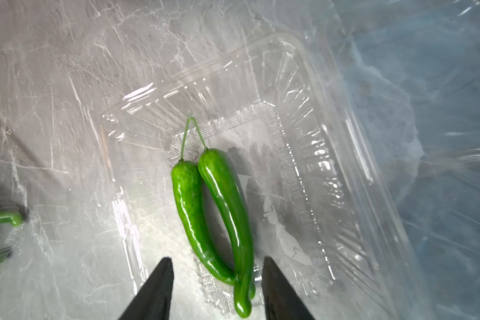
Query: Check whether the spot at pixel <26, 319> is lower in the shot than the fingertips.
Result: yes
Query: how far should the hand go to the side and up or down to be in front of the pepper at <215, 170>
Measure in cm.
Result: 0.2 left, then 1.2 up
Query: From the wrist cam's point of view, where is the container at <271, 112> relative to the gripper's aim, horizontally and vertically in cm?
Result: 4.3 right, then 4.2 up
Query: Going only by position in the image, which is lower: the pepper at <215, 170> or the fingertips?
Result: the fingertips
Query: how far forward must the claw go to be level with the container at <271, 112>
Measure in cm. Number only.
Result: 9.6
